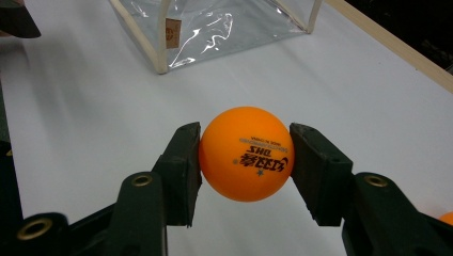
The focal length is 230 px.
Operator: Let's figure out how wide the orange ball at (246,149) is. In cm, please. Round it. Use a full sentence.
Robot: The real-world width of the orange ball at (246,149) is close to 3 cm.
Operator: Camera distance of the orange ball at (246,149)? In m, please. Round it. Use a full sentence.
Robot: The range from the camera to the orange ball at (246,149) is 0.07 m.
